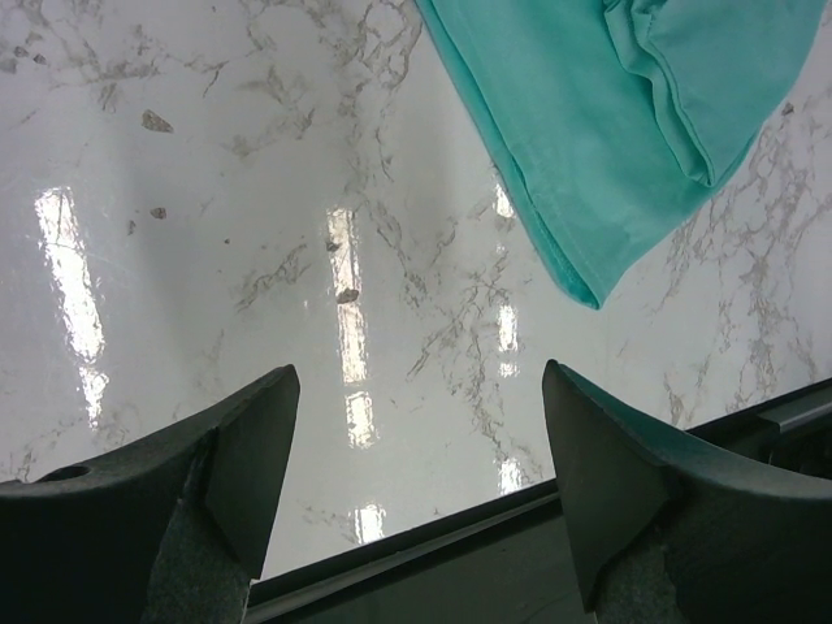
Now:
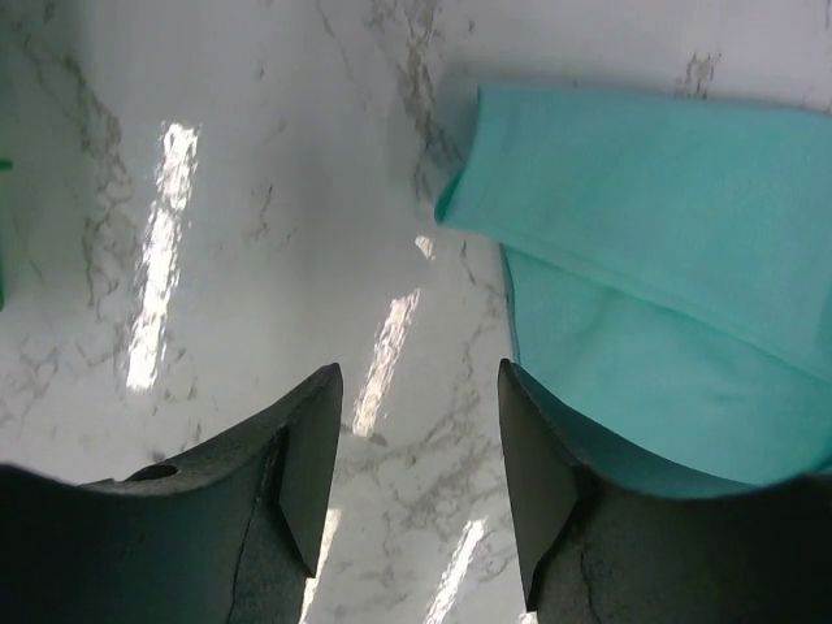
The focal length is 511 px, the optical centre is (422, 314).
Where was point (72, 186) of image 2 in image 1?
out of view
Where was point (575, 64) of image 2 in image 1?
out of view
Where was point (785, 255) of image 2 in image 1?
out of view
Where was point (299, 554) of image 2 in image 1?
on the gripper
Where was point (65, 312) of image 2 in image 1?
out of view
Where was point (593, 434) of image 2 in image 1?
on the gripper
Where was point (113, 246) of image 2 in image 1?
out of view
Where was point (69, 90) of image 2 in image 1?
out of view
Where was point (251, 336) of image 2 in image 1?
out of view
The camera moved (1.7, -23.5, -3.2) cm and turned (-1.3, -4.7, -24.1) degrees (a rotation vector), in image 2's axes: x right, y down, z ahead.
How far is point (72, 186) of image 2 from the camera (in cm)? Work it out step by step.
In image 1: out of view, so can't triangulate
Estimated depth ≈ 14.7 cm
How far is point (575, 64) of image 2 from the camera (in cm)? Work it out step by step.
In image 1: out of view, so can't triangulate
Estimated depth ≈ 16.8 cm
